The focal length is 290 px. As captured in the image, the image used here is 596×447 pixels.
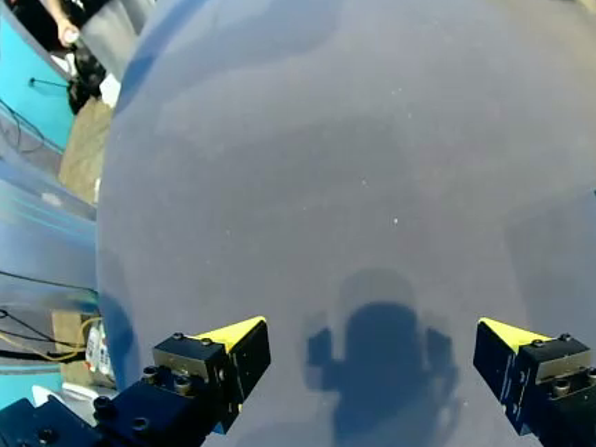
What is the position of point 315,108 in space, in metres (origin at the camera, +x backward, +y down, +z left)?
(-0.306, -0.128, -0.015)

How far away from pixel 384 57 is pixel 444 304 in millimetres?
291

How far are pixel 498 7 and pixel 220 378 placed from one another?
21.91 inches

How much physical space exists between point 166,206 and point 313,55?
0.850 feet

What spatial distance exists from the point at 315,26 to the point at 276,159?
218 mm

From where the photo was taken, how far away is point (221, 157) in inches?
12.68

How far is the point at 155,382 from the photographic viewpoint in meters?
0.072

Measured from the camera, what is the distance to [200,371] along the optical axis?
0.075m

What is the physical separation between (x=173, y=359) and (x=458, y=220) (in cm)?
25.0

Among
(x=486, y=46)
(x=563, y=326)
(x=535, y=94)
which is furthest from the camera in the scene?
(x=486, y=46)

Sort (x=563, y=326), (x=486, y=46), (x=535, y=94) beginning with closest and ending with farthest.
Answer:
(x=563, y=326)
(x=535, y=94)
(x=486, y=46)

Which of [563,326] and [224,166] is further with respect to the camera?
[224,166]

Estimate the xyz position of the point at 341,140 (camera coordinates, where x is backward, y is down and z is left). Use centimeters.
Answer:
(-28.8, -8.6, -4.3)

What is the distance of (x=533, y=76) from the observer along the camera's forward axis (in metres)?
0.246

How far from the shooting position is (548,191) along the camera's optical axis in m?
0.215

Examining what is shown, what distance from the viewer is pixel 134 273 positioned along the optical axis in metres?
0.320

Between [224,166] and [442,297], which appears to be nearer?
[442,297]

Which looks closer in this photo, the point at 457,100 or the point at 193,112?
the point at 457,100

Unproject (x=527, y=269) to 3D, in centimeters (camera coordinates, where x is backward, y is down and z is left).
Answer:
(-20.7, 4.6, -21.1)

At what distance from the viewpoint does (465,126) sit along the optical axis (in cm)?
25.6

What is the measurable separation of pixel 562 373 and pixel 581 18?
65.7 centimetres

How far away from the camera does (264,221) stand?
0.945 feet

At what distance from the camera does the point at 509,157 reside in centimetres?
23.6
